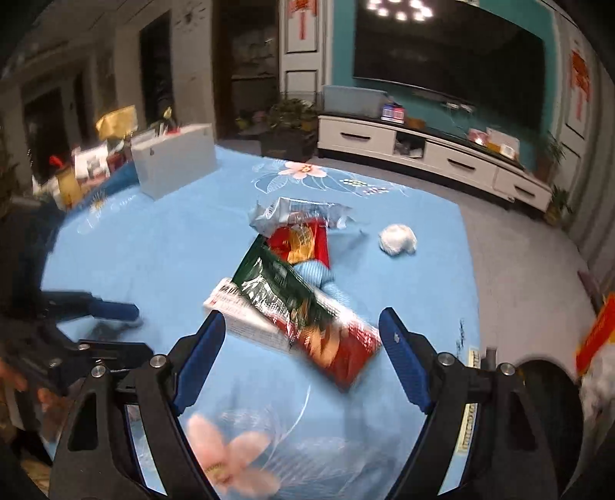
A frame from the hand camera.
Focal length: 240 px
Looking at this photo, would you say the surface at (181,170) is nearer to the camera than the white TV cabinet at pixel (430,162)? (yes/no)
Yes
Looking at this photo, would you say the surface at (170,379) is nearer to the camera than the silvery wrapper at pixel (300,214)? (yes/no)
Yes
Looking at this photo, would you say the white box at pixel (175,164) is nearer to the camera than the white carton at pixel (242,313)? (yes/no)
No
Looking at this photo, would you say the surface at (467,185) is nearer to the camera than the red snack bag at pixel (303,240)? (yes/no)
No
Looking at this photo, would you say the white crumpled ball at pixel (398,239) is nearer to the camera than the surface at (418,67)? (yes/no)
Yes
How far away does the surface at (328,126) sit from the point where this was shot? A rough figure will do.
165 centimeters
